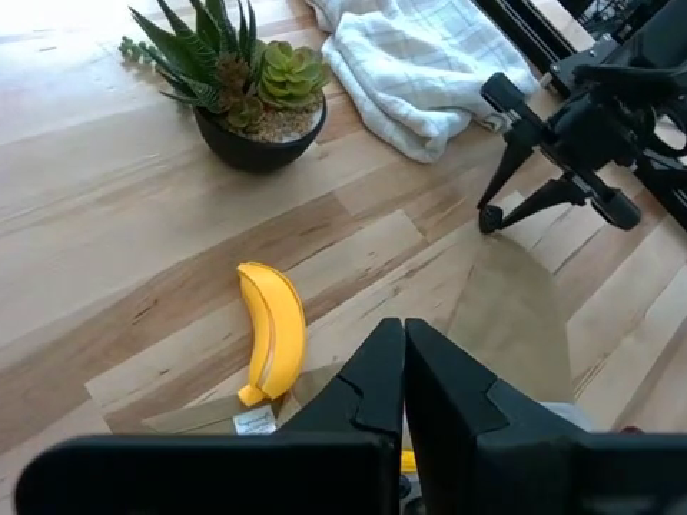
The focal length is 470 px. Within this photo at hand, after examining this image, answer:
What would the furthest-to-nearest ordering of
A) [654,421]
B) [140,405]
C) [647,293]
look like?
1. [647,293]
2. [654,421]
3. [140,405]

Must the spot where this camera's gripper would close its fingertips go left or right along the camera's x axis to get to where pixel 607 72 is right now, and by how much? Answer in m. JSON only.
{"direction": "right", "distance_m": 0.189}

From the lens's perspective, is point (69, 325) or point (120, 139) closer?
point (69, 325)

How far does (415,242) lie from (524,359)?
0.138m

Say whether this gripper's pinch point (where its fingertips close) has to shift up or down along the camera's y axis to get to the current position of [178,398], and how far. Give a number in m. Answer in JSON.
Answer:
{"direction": "down", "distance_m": 0.069}

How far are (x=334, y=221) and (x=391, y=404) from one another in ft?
1.100

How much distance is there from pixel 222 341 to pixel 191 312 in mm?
29

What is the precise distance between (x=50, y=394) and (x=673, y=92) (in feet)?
1.512

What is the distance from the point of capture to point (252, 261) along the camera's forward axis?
354mm

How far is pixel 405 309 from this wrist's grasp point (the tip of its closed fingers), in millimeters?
274

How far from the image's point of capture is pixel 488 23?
1.770 ft

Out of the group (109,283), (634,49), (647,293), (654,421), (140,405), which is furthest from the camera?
(647,293)

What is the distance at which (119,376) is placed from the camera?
29.0 cm

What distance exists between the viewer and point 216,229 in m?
0.357

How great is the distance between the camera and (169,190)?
0.358 m

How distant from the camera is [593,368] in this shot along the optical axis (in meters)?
0.419

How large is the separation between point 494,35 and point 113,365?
1.698 ft

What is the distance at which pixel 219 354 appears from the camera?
0.316m

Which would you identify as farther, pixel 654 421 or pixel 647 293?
pixel 647 293

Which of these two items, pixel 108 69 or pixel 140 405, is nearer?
pixel 140 405

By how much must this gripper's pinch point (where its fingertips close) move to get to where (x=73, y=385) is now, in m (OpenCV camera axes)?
(-0.175, 0.056, 0.171)

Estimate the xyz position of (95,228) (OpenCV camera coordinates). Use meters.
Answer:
(-0.171, -0.020, 0.327)

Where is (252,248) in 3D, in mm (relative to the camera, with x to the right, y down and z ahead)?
(-69, -7, 359)

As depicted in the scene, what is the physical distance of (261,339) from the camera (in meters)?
0.307

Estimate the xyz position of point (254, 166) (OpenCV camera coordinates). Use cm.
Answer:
(-7.0, -7.1, 36.9)

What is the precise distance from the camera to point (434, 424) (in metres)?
0.075
